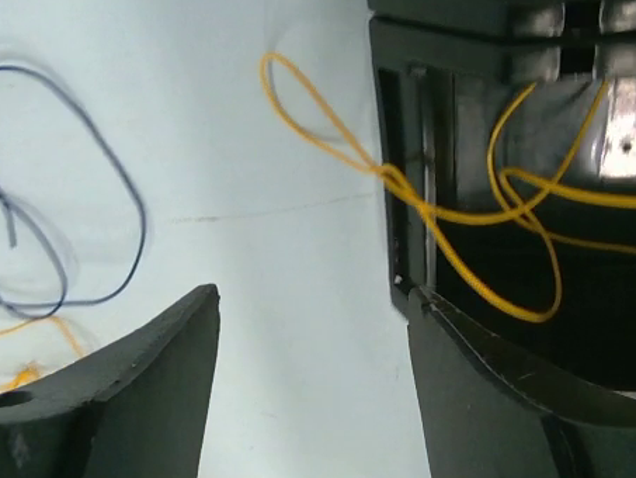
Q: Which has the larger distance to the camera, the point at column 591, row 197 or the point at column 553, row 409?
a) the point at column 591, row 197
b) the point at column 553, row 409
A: a
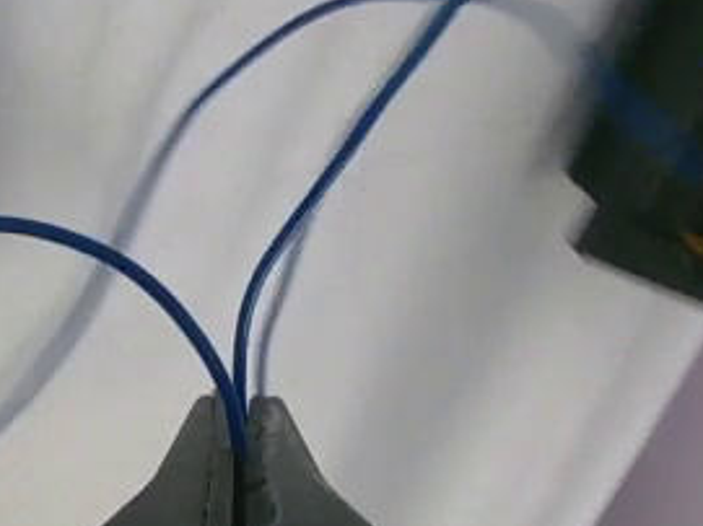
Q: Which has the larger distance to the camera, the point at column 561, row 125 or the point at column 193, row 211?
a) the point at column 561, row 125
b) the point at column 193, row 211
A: a
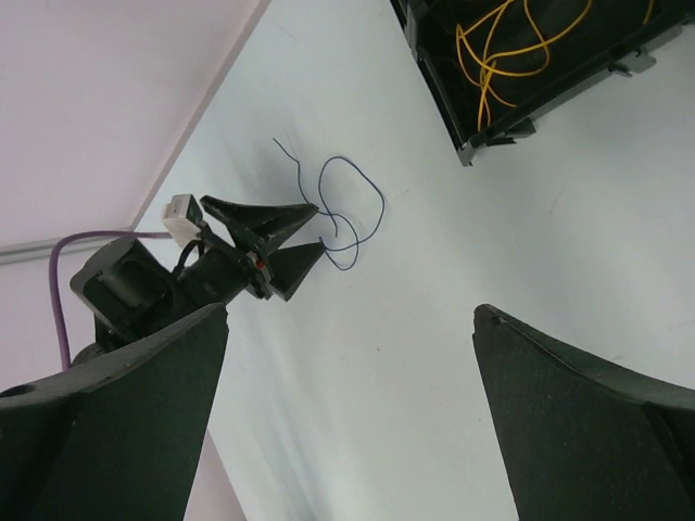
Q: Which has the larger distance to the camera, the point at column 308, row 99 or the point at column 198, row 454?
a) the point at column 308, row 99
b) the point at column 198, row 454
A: a
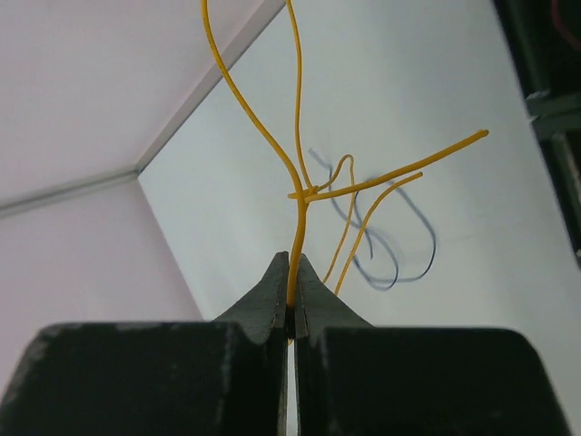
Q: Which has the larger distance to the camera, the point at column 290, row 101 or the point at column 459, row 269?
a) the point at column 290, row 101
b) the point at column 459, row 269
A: a
